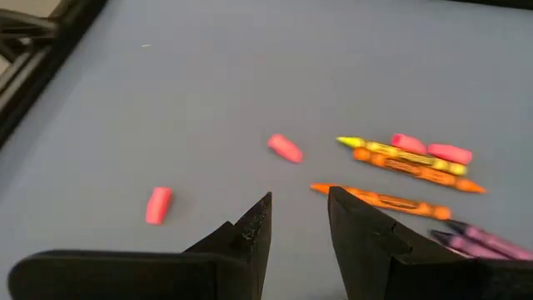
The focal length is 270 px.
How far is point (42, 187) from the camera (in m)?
0.200
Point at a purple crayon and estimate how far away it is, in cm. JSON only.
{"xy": [493, 242], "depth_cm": 16.9}
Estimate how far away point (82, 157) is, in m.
0.209
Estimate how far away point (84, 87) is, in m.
0.239
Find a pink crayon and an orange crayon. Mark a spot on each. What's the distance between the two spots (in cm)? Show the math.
Pink crayon: pixel (408, 142), depth ≈ 20.0 cm
Orange crayon: pixel (380, 159), depth ≈ 19.6 cm
Offset in the image plane ≈ 2.6 cm
Depth offset = 20.0 − 19.6 = 0.4 cm
Distance = √(offset in the image plane² + depth offset²) = √(2.6² + 0.4²) = 2.6 cm
